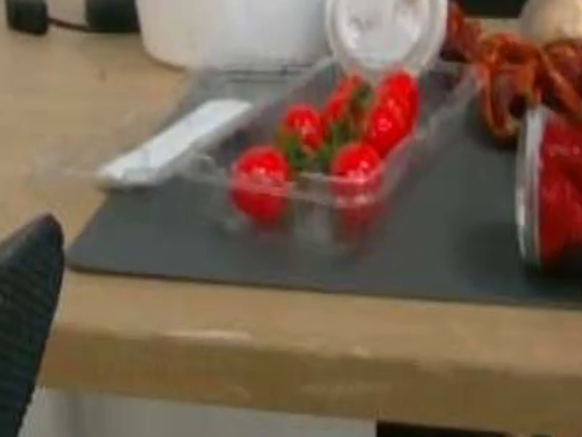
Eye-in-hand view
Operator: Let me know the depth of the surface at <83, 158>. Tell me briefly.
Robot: The surface at <83, 158> sits about 0.382 m away.
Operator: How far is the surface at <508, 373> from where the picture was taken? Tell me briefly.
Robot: Depth: 0.247 m.
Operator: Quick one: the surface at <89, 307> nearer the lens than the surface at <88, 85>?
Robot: Yep.
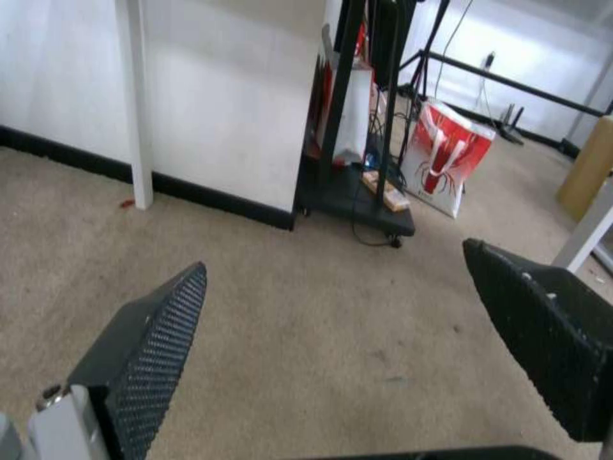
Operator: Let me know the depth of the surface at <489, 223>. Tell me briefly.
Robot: The surface at <489, 223> sits about 1.444 m away.
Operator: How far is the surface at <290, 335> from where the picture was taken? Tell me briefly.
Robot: Depth: 0.728 m.
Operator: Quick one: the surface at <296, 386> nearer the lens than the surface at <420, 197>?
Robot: Yep.
